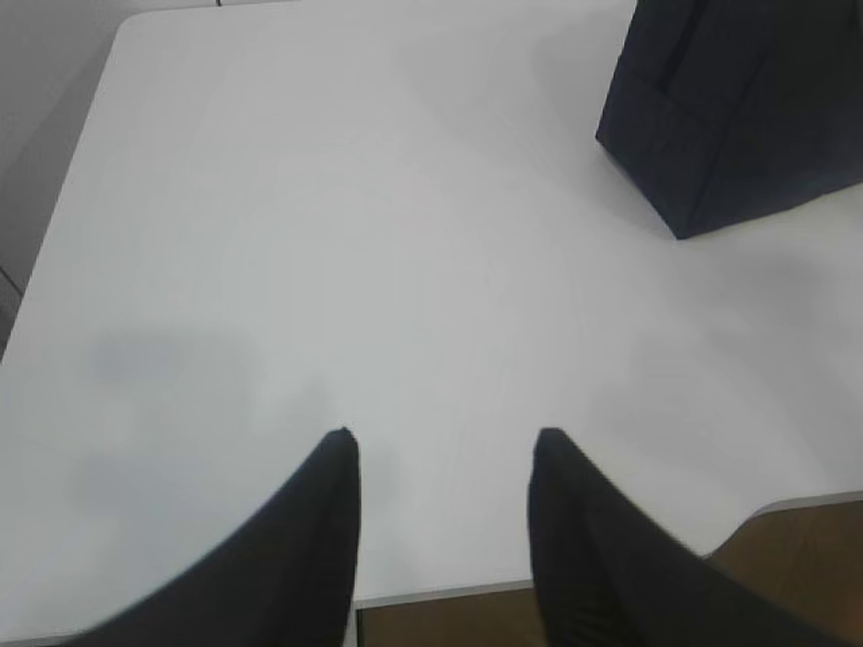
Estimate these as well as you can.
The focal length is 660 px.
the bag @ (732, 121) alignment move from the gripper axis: 0.138 m right and 0.042 m up
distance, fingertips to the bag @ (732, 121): 0.271 m
